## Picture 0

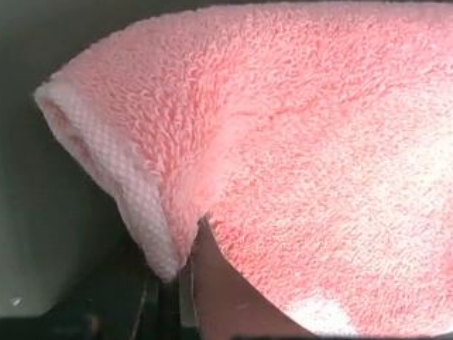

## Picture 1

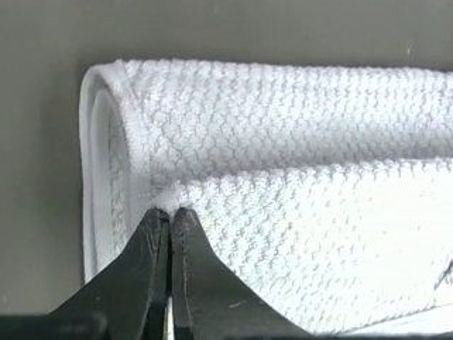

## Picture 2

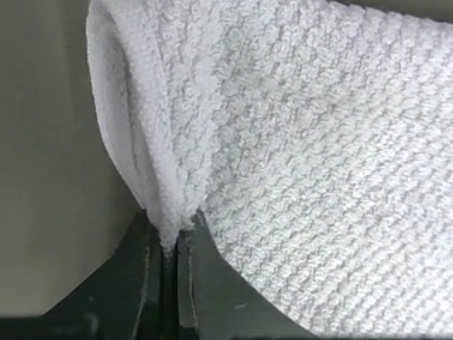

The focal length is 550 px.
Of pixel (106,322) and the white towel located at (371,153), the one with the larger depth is the white towel located at (371,153).
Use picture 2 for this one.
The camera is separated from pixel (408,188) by 15.6 cm.
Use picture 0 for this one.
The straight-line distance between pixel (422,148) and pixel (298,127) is 5.2 cm.
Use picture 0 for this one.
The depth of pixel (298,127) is 14.9 cm.
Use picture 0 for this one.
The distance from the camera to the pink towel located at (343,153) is 16.2 cm.
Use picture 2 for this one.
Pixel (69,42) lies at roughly 12.7 cm from the camera.
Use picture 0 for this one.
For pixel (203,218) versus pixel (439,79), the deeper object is pixel (439,79).
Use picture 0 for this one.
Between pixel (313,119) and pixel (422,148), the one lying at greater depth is pixel (422,148).
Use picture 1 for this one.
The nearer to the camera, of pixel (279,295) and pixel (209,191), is pixel (209,191).
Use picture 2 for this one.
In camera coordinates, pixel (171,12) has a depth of 12.5 cm.
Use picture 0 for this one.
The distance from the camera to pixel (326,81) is 14.6 cm.
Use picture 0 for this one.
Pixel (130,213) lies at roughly 10.5 cm from the camera.
